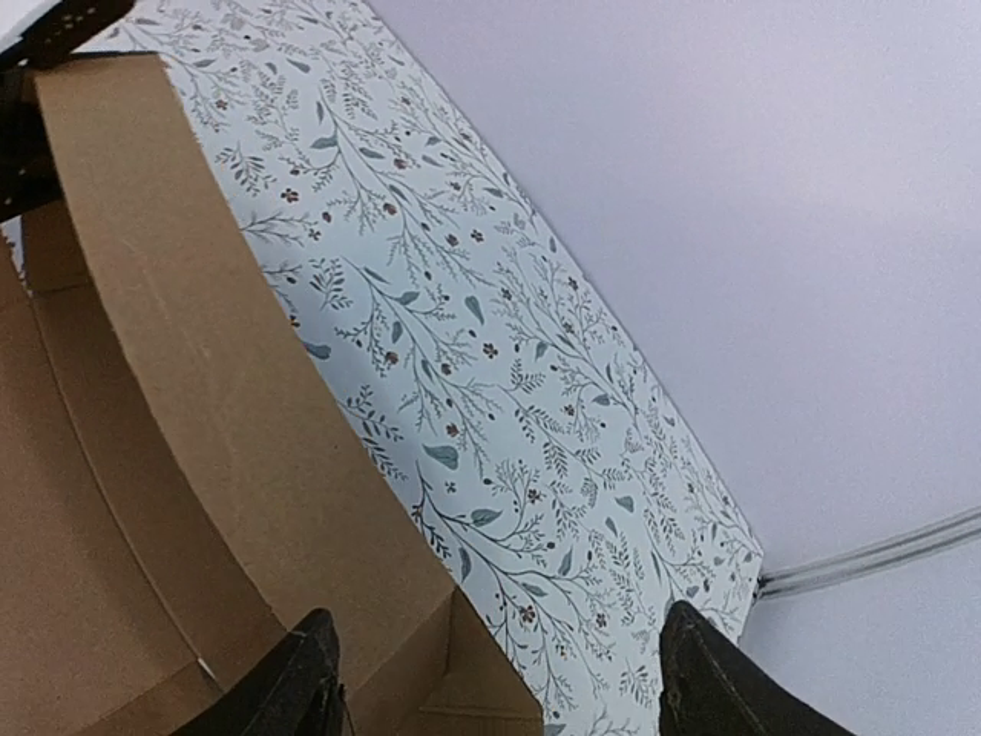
**The cardboard near x=158, y=512 sideways from the fingers: how far?
a. 21 centimetres to the right b. 21 centimetres to the left**
b

